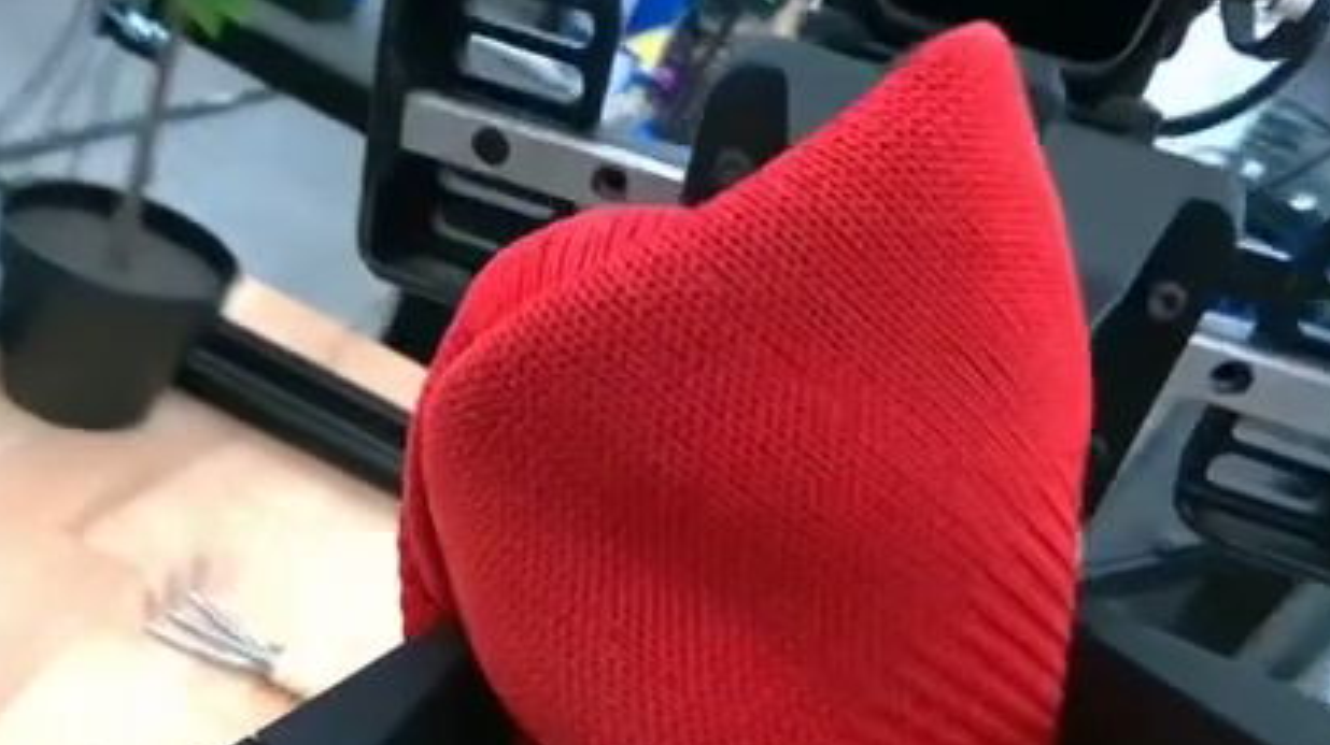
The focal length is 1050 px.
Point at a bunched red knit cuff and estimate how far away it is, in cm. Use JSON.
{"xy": [750, 511], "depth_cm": 8.1}
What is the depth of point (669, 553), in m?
0.08
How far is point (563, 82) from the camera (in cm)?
17.4
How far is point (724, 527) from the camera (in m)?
0.08
